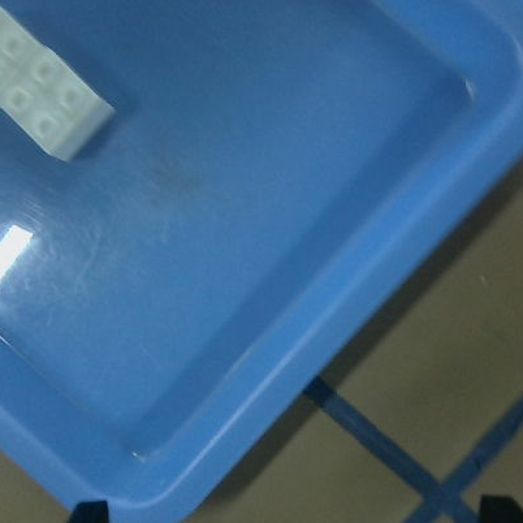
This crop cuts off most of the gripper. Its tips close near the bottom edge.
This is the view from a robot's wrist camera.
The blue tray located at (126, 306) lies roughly 14 centimetres from the fingertips.
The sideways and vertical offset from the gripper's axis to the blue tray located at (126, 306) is 7 centimetres to the left and 4 centimetres up.
